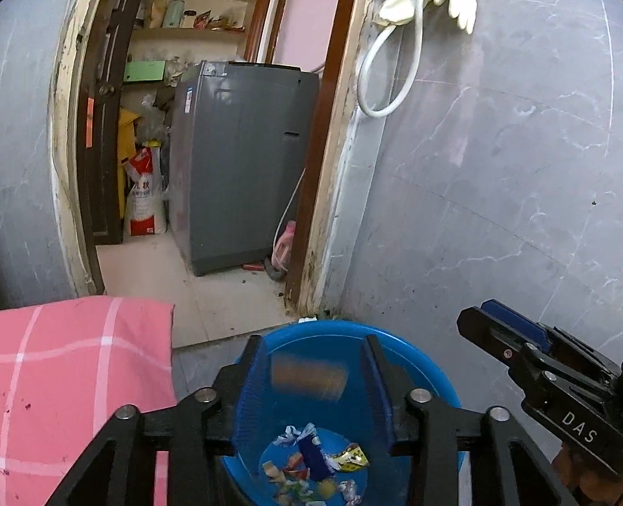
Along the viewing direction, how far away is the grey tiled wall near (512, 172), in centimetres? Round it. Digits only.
44
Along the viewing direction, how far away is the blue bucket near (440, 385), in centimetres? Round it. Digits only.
28
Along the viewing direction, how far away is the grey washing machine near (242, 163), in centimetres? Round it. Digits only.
96
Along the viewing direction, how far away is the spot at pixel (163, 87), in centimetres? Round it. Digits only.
116
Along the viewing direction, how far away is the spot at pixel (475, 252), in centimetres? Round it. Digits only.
54
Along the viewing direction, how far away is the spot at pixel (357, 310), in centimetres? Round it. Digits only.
92
